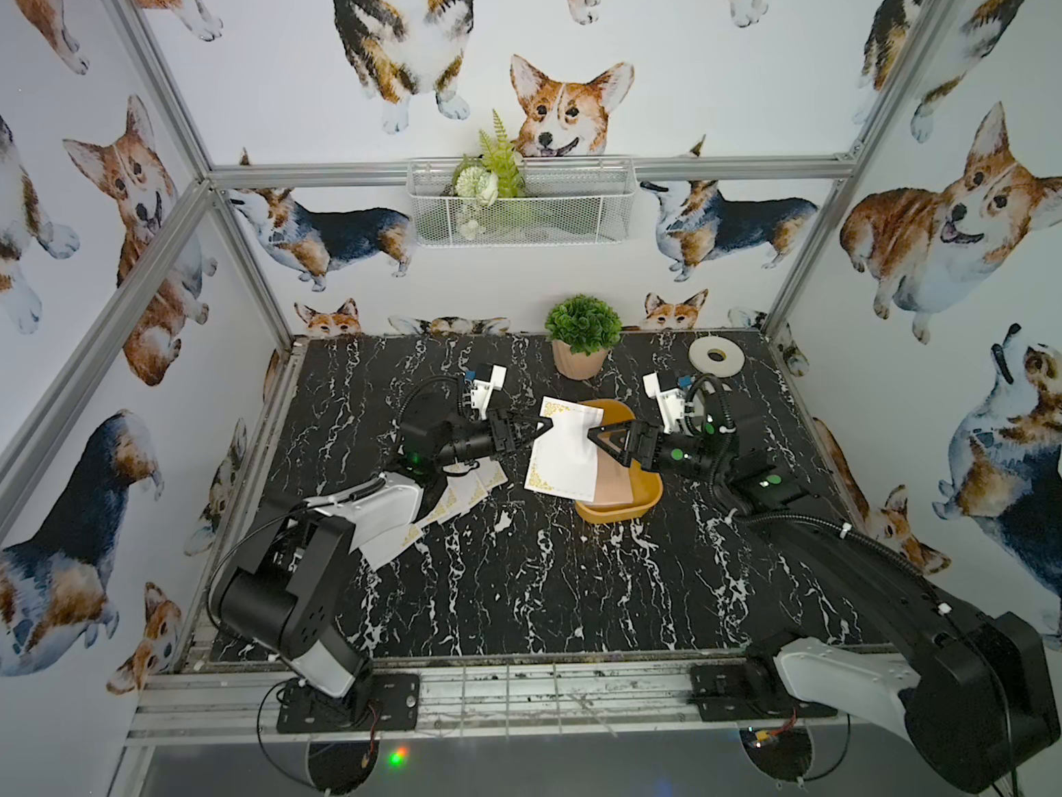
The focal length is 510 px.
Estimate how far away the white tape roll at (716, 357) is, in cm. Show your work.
Edge pixels: (688, 357), (745, 357)
Real size ≈ 13.1 cm
Apparent size = 745 - 688 = 57 px
Depth = focal length × real size / apparent size = 510 × 13.1 / 57 = 117.2 cm
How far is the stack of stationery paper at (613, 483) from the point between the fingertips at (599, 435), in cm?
24.0
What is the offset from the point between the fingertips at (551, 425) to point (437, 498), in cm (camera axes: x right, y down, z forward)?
-16.5, 9.5, -7.7
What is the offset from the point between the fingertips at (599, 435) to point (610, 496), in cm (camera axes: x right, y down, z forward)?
5.2, 13.4, 17.8
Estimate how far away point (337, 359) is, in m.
1.207
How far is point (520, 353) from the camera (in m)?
1.207
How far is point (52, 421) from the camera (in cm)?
57.8
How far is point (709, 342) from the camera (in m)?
1.227
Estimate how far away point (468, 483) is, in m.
0.964
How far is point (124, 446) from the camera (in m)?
0.727
